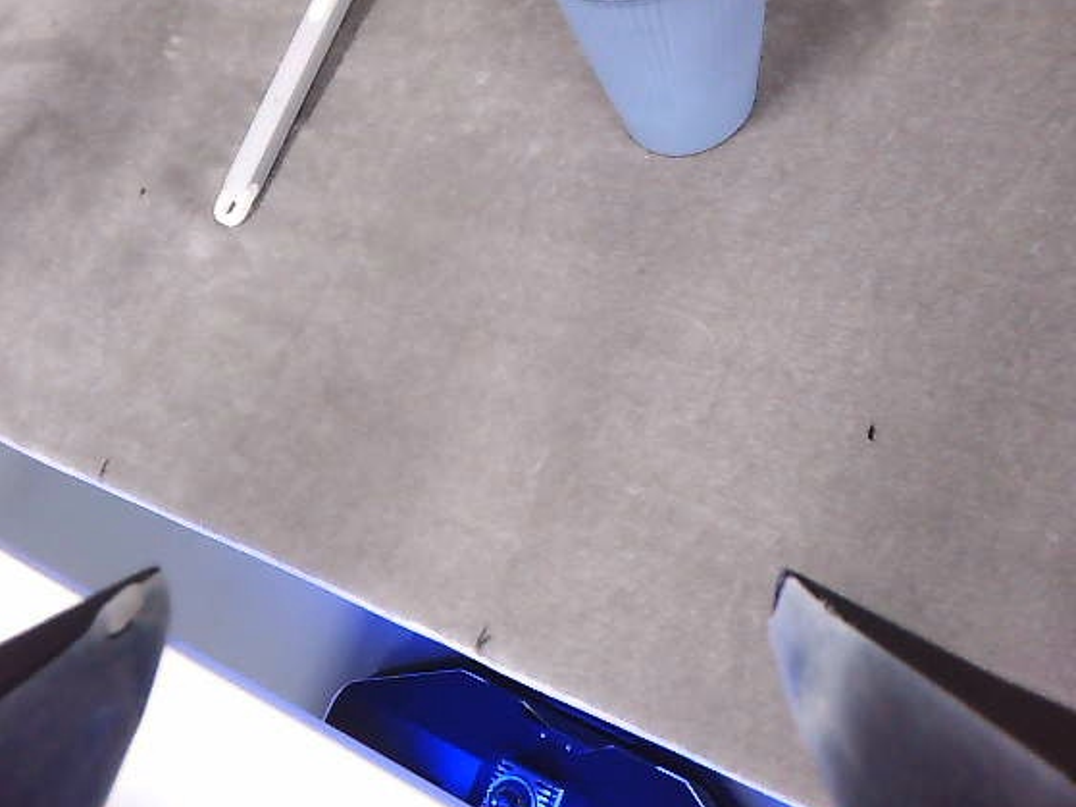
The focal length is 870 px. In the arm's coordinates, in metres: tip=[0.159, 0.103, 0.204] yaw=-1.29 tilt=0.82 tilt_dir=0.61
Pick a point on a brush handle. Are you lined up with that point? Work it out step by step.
Brush handle: at (283, 108)
Where the gripper would land if lowered vertically: (652, 704)
Error right in the image: about -0.160 m
Error up in the image: about 0.287 m
Image right, in the arm's axes = (cos(yaw), sin(yaw)) = (cos(-1.29), sin(-1.29)) = (0.277, -0.961)
Image up, in the arm's axes = (-sin(yaw), cos(yaw)) = (0.961, 0.277)
Move = error right * image right + error up * image up = -0.160 * (0.277, -0.961) + 0.287 * (0.961, 0.277) = (0.231, 0.233) m
Target = tip + move = (0.159, 0.103) + (0.231, 0.233) = (0.390, 0.336) m
Distance to move = sqrt(0.231^2 + 0.233^2) = 0.328 m
Lined up (within 0.02 m)? 0.328 >= 0.02, so no
